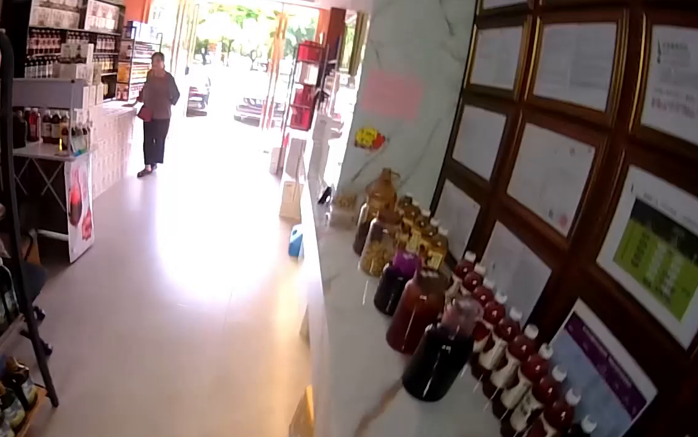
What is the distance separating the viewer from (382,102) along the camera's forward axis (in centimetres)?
171.1

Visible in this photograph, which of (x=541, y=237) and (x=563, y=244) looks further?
(x=541, y=237)

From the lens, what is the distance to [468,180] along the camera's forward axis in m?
1.590

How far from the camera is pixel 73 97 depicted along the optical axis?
5.661 feet

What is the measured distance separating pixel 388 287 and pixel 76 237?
6.872 feet

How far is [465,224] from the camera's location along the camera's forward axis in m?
1.574

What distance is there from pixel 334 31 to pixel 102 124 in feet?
8.742

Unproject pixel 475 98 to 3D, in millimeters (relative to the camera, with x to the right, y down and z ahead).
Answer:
(569, -511, 1546)

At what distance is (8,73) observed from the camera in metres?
0.679

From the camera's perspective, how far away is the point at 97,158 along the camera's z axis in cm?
291.4

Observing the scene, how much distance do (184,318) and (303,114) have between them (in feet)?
9.547

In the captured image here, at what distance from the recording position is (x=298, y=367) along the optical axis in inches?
86.54

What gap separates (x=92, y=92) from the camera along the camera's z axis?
2528 millimetres

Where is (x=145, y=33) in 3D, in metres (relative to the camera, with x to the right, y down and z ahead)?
(-2.698, -2.630, 4.290)

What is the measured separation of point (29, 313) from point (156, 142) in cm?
324.4

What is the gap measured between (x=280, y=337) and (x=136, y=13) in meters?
4.438

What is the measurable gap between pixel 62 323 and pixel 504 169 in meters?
2.257

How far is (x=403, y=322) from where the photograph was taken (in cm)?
108.6

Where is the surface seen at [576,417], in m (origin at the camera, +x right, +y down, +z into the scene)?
(0.546, 0.429, 0.663)
